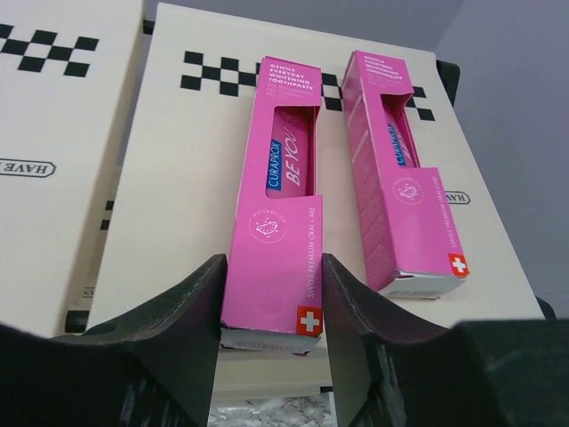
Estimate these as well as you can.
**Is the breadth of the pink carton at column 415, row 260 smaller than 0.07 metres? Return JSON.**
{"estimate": true}

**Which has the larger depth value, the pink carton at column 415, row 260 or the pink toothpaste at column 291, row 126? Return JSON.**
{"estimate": "pink toothpaste"}

